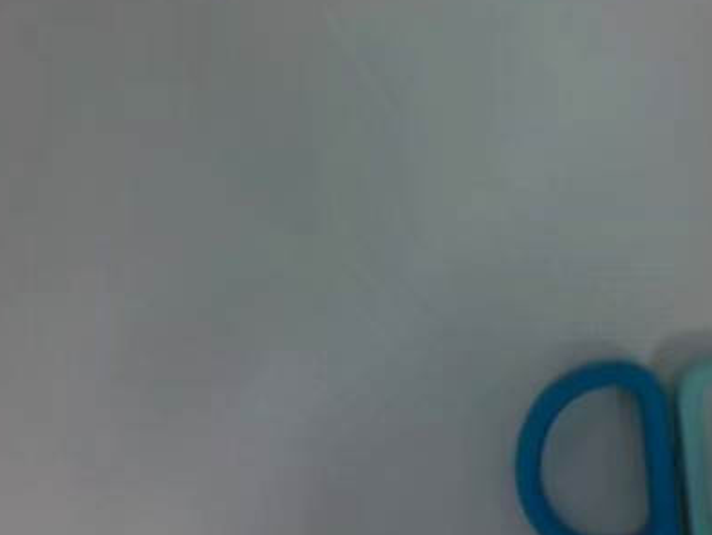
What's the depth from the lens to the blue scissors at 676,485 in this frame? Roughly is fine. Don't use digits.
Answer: Eighteen centimetres.
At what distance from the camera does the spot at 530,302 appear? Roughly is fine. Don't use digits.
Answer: Nineteen centimetres.
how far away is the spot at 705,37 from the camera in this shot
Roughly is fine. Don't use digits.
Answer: Nineteen centimetres.
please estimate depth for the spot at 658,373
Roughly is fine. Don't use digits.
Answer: Nineteen centimetres.
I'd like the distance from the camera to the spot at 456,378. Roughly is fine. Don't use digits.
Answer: Nineteen centimetres.
